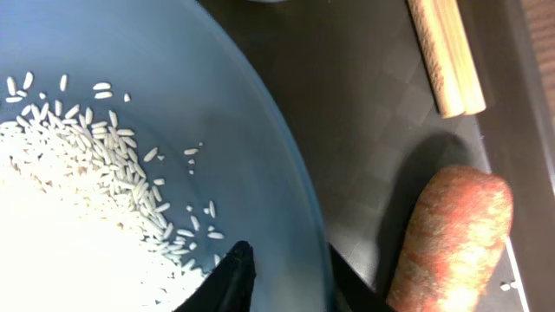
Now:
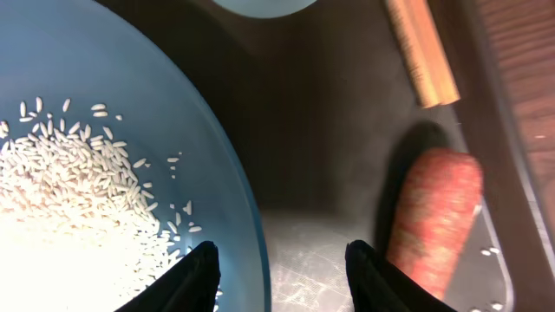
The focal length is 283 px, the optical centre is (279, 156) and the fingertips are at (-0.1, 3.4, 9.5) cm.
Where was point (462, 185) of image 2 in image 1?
[491, 216]
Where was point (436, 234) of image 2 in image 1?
[456, 272]
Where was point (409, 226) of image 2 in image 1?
[422, 259]
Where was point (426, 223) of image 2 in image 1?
[444, 257]
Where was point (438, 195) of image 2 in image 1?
[460, 225]
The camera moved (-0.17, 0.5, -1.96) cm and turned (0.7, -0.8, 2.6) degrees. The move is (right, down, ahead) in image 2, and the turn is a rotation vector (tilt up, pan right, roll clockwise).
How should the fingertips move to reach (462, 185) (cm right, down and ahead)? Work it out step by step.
In image 1: (491, 216)
Lens distortion: small
Without the rotation = (491, 216) rotated by (-0.7, 0.8, -2.6) degrees = (500, 210)
Parallax in x = 500 - 462 = 38 px
Pixels from centre = 500 - 279 = 221 px
Depth = (focal length · move right - pixels from centre · move ahead) / parallax = (283 · (-0.17) - 221 · (-1.96)) / 38 = (-48.11 - (-433.16)) / 38 = 385.05 / 38 = 10.1 cm
Right of the camera = (x - centre x) · depth / focal length = (462 - 279) · 10.1 / 283 = 6.5 cm
Down from the camera = (y - centre y) · depth / focal length = (185 - 156) · 10.1 / 283 = 1.0 cm
From the fingertips = (right, down, depth) - fingertips = (6.5, 1.0, 10.1) - (-0.1, 3.4, 9.5) = (6.6, -2.4, 0.6) cm
Would the fingertips close on that exact spot? no
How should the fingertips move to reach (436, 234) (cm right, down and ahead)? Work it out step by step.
In image 1: (456, 272)
Lens distortion: small
Without the rotation = (456, 272) rotated by (-0.7, 0.8, -2.6) degrees = (468, 269)
Parallax in y = 269 - 234 = 35 px
Pixels from centre = 269 - 156 = 113 px
Depth = (focal length · move down - pixels from centre · move ahead) / parallax = (283 · 0.5 - 113 · (-1.96)) / 35 = (141.5 - (-221.48)) / 35 = 362.98 / 35 = 10.4 cm
Right of the camera = (x - centre x) · depth / focal length = (436 - 279) · 10.4 / 283 = 5.8 cm
Down from the camera = (y - centre y) · depth / focal length = (234 - 156) · 10.4 / 283 = 2.9 cm
From the fingertips = (right, down, depth) - fingertips = (5.8, 2.9, 10.4) - (-0.1, 3.4, 9.5) = (5.9, -0.5, 0.9) cm
Would the fingertips close on that exact spot? no
